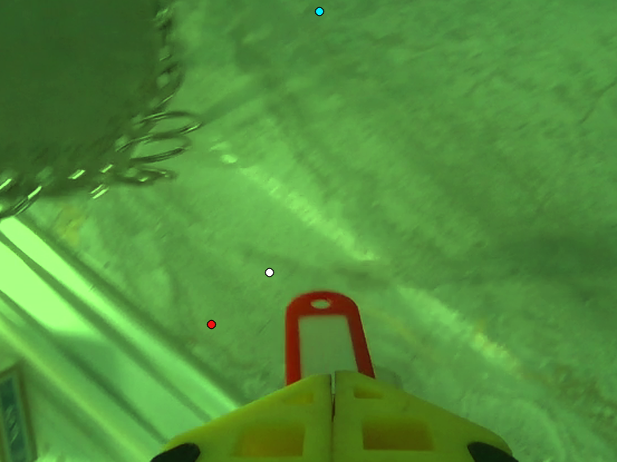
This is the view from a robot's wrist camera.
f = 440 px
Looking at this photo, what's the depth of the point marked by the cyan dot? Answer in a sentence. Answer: The range from the camera to the point marked by the cyan dot is 13 centimeters.
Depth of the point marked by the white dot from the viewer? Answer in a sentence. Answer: The point marked by the white dot lies at roughly 16 centimeters from the camera.
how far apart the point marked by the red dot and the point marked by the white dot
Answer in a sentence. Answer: As the crow flies, the point marked by the red dot to the point marked by the white dot is 4 centimeters.
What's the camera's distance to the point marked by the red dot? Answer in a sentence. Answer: In camera coordinates, the point marked by the red dot has a depth of 17 centimeters.
